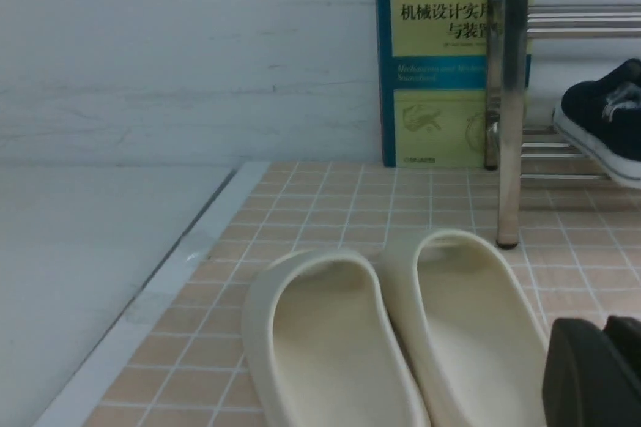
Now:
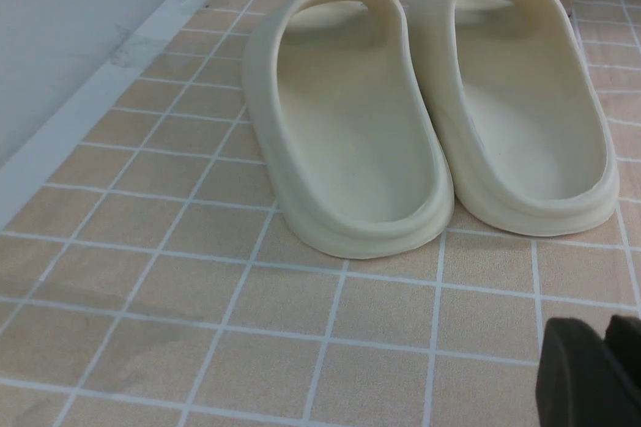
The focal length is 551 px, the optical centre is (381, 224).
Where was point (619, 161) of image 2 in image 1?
hidden
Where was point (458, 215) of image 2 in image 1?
out of view
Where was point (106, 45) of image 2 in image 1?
[120, 299]
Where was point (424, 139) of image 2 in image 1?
[401, 385]
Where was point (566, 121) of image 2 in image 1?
[521, 353]
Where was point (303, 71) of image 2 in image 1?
[294, 319]
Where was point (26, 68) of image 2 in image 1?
[48, 328]
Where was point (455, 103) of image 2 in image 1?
[425, 347]
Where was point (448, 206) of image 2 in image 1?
out of view
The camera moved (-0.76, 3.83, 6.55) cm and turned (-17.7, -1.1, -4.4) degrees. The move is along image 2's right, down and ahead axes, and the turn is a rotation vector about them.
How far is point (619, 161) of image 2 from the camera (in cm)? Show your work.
Same point in image 1: hidden, so can't triangulate
Depth by eye ≈ 34.9 cm
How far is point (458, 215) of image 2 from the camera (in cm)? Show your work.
Same point in image 1: out of view, so can't triangulate
Depth by eye ≈ 31.3 cm
